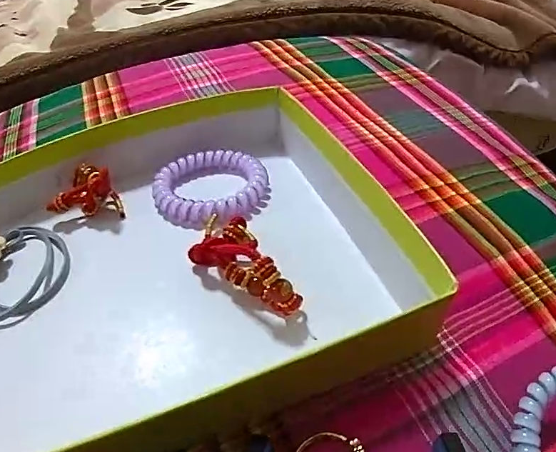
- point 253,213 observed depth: 19.5 cm
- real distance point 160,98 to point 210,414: 23.8 cm
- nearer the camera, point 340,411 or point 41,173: Point 340,411
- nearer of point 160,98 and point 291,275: Point 291,275
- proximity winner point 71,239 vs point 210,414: Point 210,414
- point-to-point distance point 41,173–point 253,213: 11.0 cm
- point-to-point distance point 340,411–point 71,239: 14.0 cm
